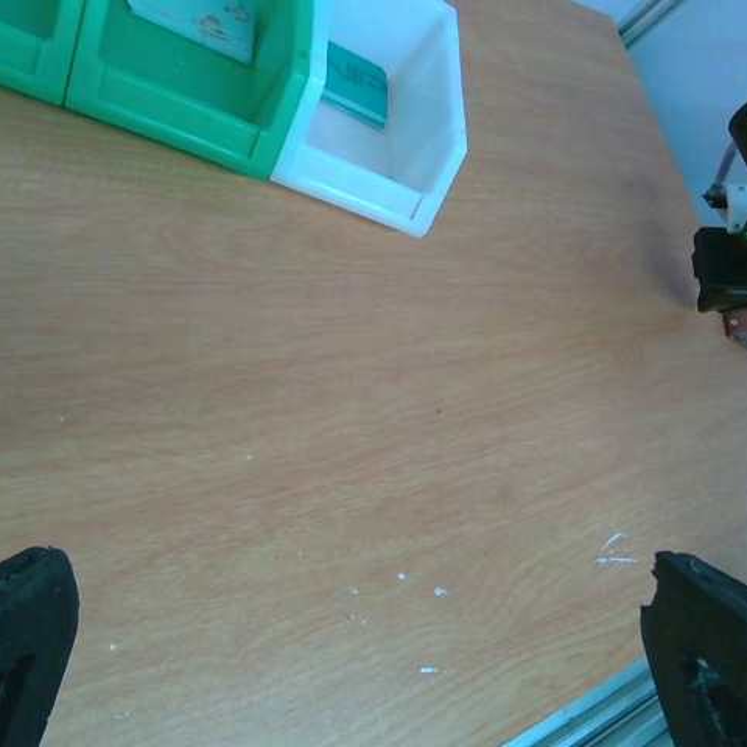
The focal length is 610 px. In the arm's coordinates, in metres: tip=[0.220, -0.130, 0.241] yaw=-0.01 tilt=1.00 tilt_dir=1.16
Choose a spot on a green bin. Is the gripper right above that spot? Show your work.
Green bin: at (232, 123)
Where the gripper would land: (95, 622)
Gap right in the picture ≈ 0.021 m
Gap up in the picture ≈ 0.280 m
Picture right, in the arm's axes = (cos(yaw), sin(yaw)) = (cos(-0.01), sin(-0.01)) = (1.000, -0.010)
Picture up, in the arm's axes = (-sin(yaw), cos(yaw)) = (0.010, 1.000)
Move = gap right × picture right + gap up × picture up = 0.021 × (1.000, -0.010) + 0.280 × (0.010, 1.000) = (0.024, 0.280) m
Goal = tip + move = (0.220, -0.130) + (0.024, 0.280) = (0.244, 0.150) m
Distance to move = √(0.024² + 0.280²) = 0.281 m
Lined up (within 0.02 m)? 0.281 ≥ 0.02, so no
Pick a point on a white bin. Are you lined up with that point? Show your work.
White bin: at (396, 187)
Where the gripper would land: (95, 622)
Gap right in the picture ≈ 0.139 m
Gap up in the picture ≈ 0.281 m
Picture right, in the arm's axes = (cos(yaw), sin(yaw)) = (cos(-0.01), sin(-0.01)) = (1.000, -0.010)
Picture up, in the arm's axes = (-sin(yaw), cos(yaw)) = (0.010, 1.000)
Move = gap right × picture right + gap up × picture up = 0.139 × (1.000, -0.010) + 0.281 × (0.010, 1.000) = (0.142, 0.280) m
Goal = tip + move = (0.220, -0.130) + (0.142, 0.280) = (0.362, 0.150) m
Distance to move = √(0.142² + 0.280²) = 0.314 m
Lined up (within 0.02 m)? 0.314 ≥ 0.02, so no
